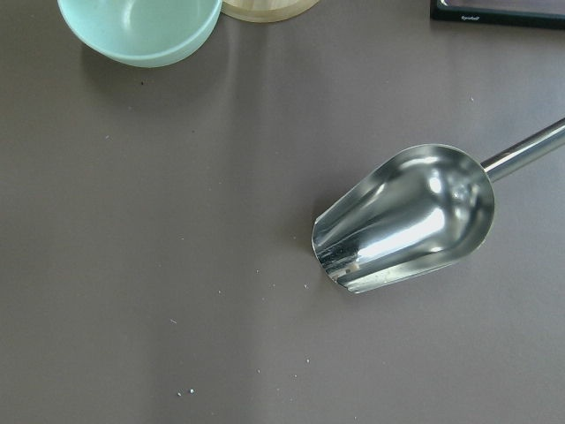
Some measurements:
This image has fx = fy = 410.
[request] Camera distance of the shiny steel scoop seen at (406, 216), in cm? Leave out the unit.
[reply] 33.3
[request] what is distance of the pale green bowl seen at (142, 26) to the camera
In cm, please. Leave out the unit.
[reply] 37.3
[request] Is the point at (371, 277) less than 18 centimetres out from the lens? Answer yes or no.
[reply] No.
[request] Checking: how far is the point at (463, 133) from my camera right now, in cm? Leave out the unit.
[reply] 36.7
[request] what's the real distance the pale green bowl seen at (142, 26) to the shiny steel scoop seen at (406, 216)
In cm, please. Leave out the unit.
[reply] 29.0
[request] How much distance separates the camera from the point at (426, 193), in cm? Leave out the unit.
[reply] 33.1
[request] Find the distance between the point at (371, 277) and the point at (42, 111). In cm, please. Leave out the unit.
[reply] 32.9
